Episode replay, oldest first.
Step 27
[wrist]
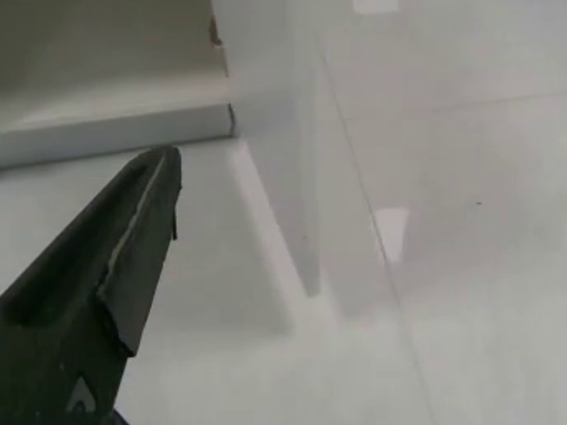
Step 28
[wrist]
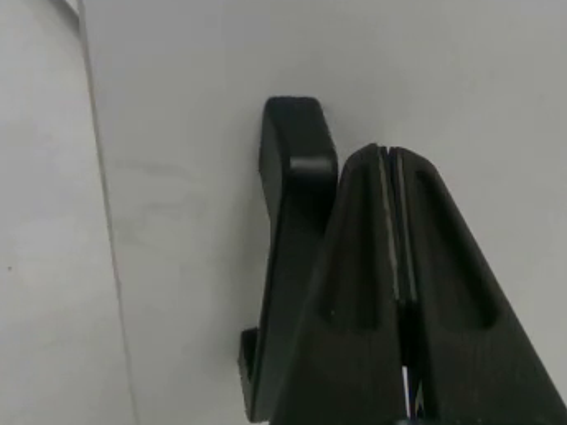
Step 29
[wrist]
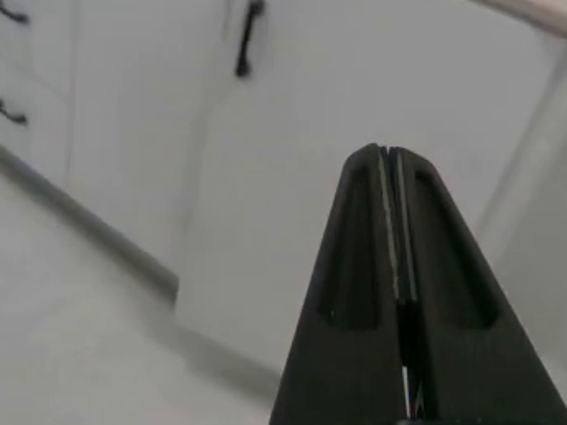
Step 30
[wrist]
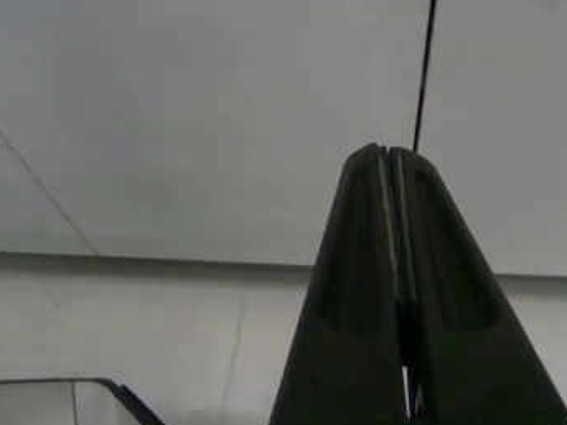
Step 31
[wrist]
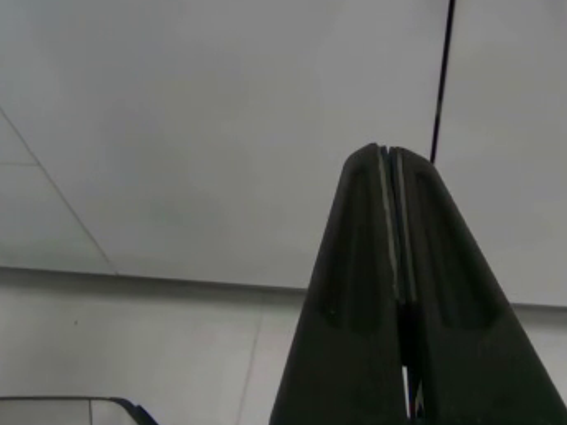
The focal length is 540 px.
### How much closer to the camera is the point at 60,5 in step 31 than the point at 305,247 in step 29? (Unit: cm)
42.9 centimetres

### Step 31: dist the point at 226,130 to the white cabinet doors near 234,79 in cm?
6.9 centimetres

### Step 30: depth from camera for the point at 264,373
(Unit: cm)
71.7 centimetres

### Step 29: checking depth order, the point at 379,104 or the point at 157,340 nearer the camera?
the point at 379,104

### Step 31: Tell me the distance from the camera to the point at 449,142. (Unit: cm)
49.6 centimetres

